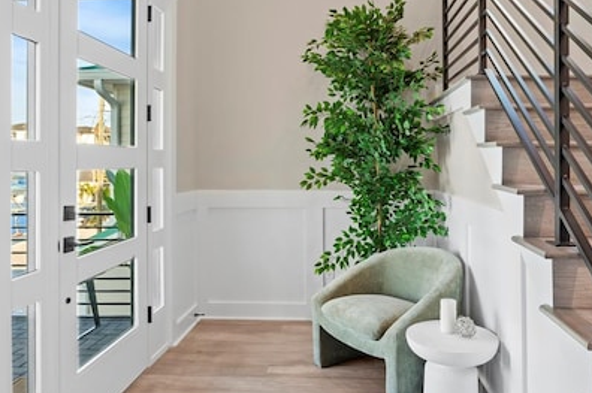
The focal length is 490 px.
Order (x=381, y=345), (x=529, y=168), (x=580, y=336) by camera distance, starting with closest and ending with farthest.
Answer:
(x=580, y=336) → (x=529, y=168) → (x=381, y=345)

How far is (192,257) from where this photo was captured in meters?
3.64

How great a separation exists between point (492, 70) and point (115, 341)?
7.66 feet

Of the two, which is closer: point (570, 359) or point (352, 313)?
point (570, 359)

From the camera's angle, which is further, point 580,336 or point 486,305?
point 486,305

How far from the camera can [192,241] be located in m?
3.62

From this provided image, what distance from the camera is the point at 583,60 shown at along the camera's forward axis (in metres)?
3.45

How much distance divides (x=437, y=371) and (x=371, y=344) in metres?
0.41

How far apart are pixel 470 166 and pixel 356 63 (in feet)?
3.43

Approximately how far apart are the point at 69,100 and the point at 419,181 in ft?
6.78

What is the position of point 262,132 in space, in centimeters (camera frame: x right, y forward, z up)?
(-25, 369, 49)

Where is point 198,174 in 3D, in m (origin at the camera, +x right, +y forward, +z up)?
(-0.73, 3.74, 0.18)

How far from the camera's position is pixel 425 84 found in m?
3.54

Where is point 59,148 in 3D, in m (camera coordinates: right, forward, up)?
(-0.97, 2.05, 0.20)

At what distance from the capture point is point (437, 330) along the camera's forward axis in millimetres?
2234

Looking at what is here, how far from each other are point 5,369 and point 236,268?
7.01 ft

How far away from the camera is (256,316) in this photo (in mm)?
3785

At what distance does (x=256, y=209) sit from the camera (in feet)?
12.2

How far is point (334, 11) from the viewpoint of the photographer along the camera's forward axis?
3.23 metres

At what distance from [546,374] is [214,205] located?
8.56 ft

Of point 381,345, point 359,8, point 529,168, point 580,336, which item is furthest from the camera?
point 359,8

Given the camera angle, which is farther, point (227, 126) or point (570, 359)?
point (227, 126)

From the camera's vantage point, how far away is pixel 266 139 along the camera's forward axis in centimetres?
369
